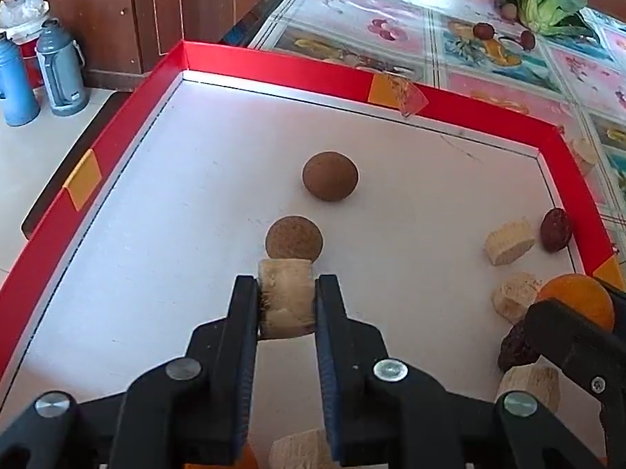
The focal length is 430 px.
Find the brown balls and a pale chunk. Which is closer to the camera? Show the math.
Brown balls: pixel (294, 241), depth ≈ 16.7 cm
Pale chunk: pixel (285, 300), depth ≈ 11.2 cm
Comparison: 11.2 < 16.7
Answer: pale chunk
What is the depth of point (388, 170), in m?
0.232
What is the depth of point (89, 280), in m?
0.162
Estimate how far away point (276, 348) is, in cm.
15.2
